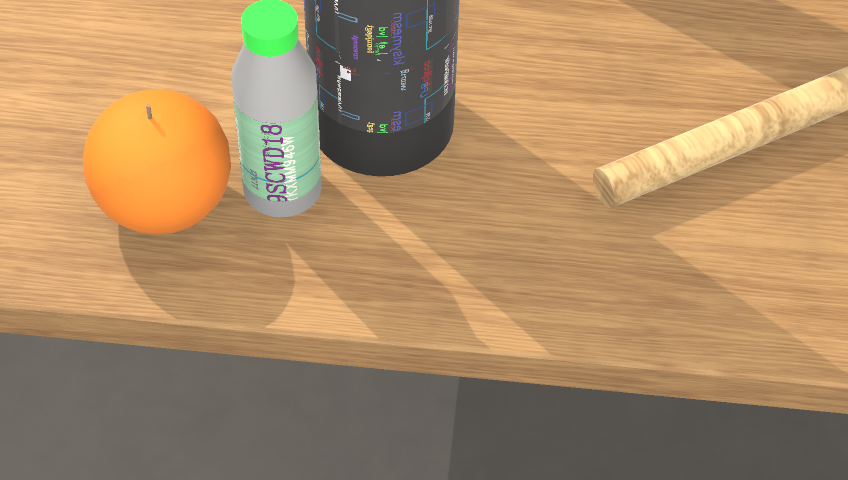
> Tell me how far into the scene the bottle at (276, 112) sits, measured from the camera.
97.5 centimetres.
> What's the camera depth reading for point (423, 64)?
100.1 centimetres.
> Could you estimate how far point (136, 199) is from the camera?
98.9 centimetres.
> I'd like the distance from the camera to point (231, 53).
112.7 centimetres.
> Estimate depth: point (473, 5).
115.6 centimetres.
